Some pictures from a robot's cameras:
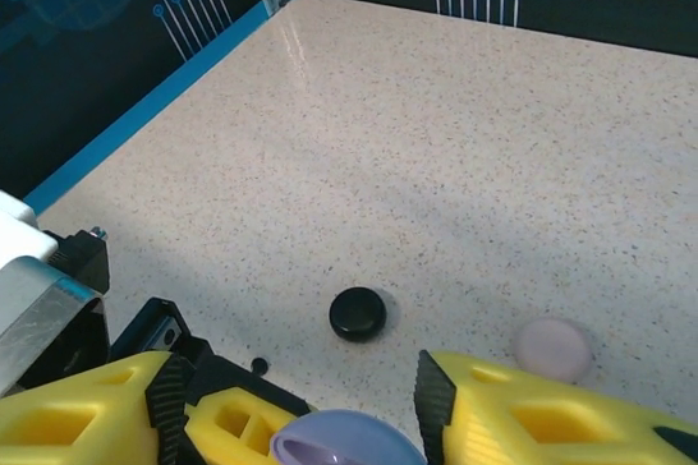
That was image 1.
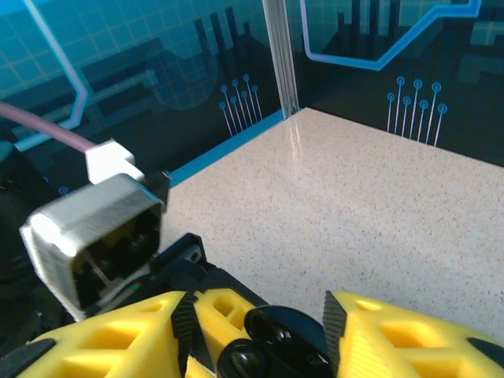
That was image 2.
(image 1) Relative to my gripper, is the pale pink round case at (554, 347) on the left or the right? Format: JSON {"answer": "right"}
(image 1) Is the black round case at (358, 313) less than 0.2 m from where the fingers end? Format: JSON {"answer": false}
